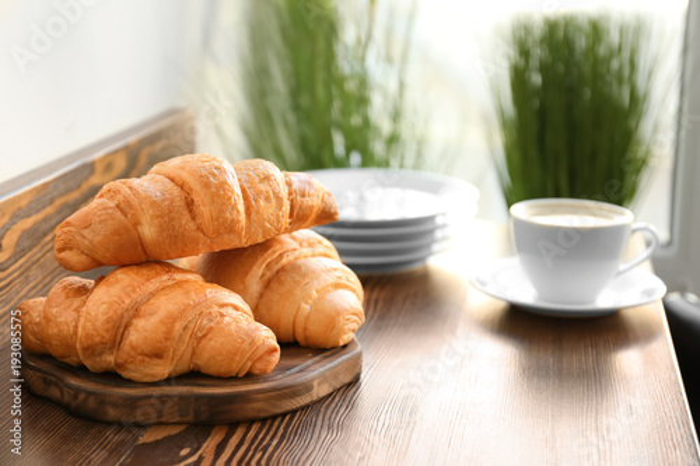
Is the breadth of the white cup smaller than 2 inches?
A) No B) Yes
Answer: A
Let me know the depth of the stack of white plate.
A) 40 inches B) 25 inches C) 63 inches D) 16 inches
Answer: A
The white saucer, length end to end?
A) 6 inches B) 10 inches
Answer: A
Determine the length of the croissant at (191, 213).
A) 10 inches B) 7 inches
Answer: B
